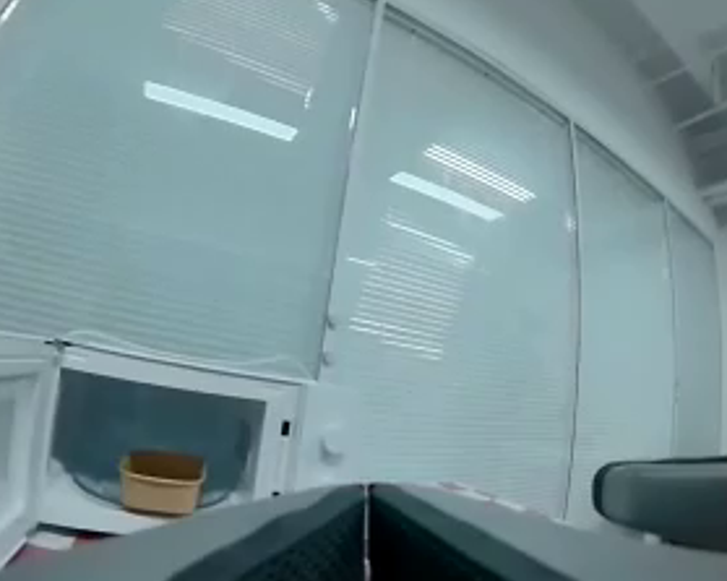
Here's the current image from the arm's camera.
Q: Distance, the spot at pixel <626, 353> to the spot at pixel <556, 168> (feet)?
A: 3.1 feet
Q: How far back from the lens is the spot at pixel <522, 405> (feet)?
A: 4.2 feet
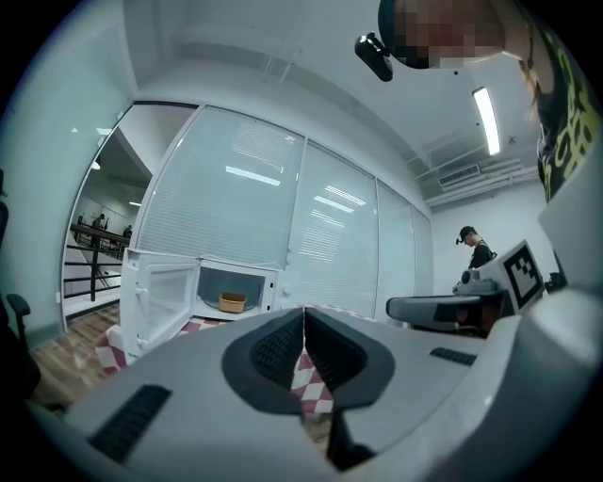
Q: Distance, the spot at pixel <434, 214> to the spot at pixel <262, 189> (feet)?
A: 13.3 feet
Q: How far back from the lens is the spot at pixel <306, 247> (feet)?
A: 3.7 feet
